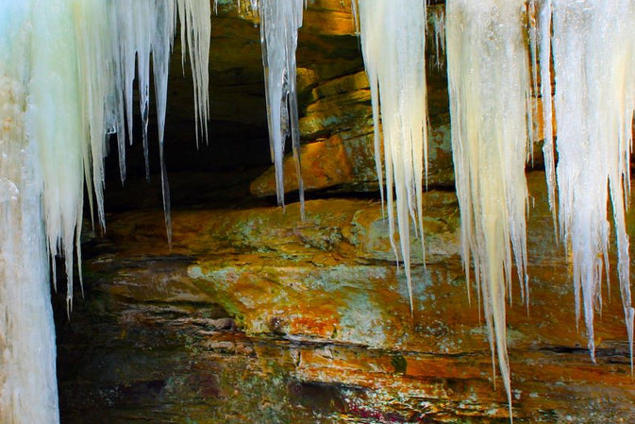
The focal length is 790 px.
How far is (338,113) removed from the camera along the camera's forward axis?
5529 millimetres

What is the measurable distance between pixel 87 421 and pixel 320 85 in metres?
3.19

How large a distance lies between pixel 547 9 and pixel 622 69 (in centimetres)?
49

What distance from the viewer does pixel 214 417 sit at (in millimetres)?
5701

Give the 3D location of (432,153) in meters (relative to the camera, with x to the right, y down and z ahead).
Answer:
(0.72, -0.38, 5.29)

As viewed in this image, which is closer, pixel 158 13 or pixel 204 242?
pixel 158 13

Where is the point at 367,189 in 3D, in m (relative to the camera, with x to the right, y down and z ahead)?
(0.32, -0.16, 5.55)

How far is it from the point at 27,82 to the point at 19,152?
471 mm

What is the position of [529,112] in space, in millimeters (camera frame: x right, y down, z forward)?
(1167, -560, 4694)

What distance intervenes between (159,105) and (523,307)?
8.26ft

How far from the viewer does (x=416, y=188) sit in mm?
5066

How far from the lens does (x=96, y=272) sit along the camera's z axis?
616 cm

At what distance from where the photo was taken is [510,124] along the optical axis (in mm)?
4611

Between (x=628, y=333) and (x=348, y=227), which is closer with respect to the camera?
(x=628, y=333)

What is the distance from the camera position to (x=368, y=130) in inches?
214

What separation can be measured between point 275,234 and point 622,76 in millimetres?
2412

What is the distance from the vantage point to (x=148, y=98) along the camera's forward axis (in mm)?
5645

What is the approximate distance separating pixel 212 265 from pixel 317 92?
146 cm

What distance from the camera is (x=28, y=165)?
502 cm

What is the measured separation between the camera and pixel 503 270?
4.80m

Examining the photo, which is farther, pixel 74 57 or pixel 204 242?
pixel 204 242
